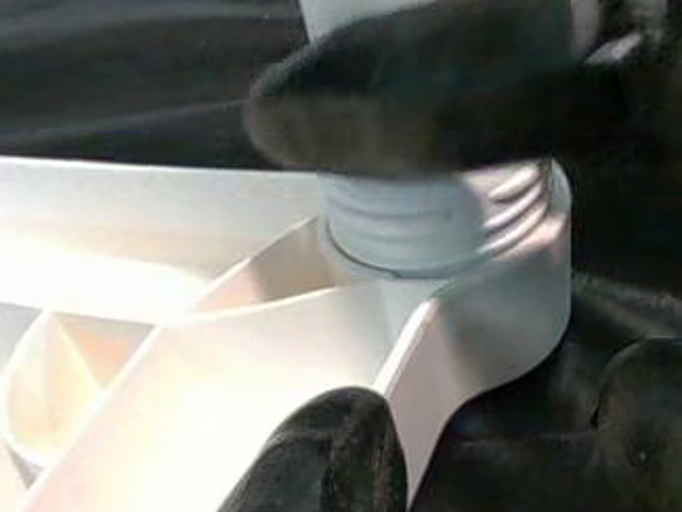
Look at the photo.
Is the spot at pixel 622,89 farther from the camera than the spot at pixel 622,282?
no
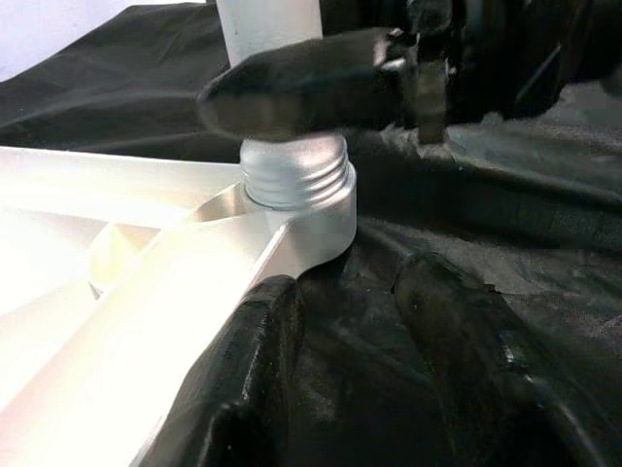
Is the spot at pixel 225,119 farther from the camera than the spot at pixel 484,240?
no
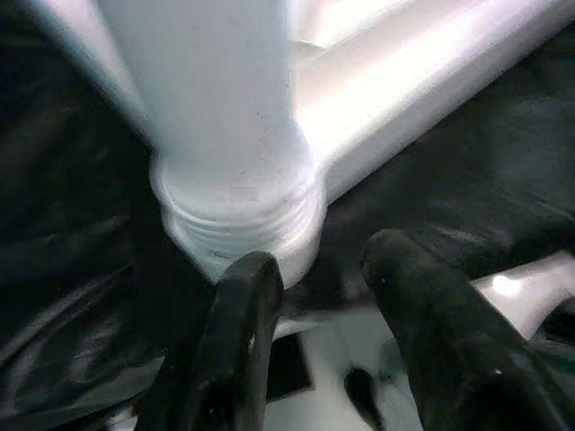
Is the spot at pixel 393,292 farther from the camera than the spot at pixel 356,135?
no
